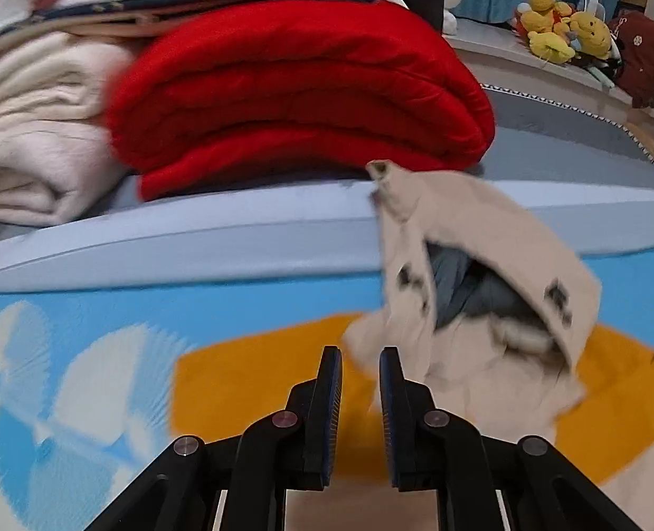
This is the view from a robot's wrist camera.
What's the range from the camera to the jacket seen at (x=495, y=336)?
287 mm
Looking at this photo, what's the depth of the surface at (x=372, y=209)?
397 mm
What's the depth to the surface at (x=374, y=416)?
243 mm
The surface at (x=253, y=217) and the surface at (x=555, y=37): how much farther off is the second one?
231 mm
